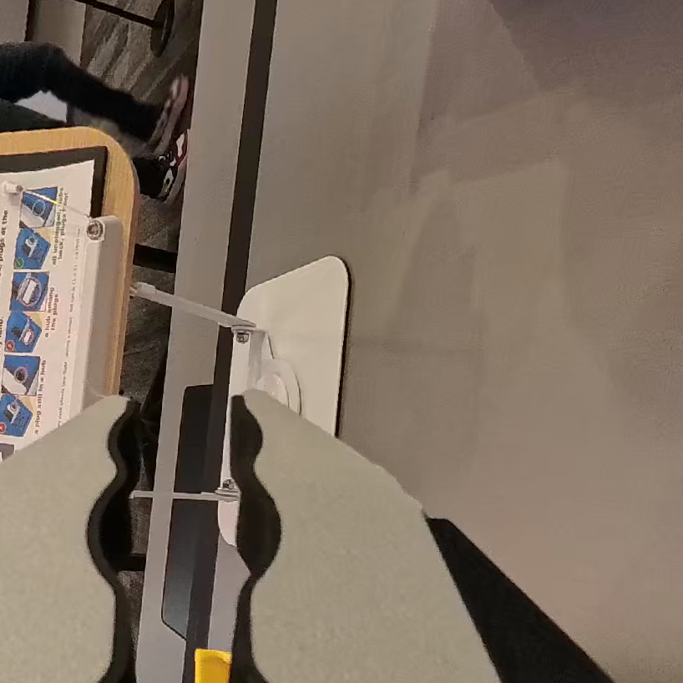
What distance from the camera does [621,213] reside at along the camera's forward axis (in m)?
0.342

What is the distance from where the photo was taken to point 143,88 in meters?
3.471

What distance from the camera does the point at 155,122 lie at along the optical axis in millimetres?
3092

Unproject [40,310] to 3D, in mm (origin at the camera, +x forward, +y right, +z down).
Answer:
(429, -205, -22)

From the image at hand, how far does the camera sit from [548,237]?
1.211 feet

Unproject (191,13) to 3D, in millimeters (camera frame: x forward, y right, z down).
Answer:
(3012, -680, -1343)

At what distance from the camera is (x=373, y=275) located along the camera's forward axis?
0.478m

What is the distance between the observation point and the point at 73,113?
3.491 m

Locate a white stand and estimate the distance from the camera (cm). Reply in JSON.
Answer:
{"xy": [295, 330], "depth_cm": 53.7}

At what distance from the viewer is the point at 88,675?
62mm

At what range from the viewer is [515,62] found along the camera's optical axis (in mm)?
413
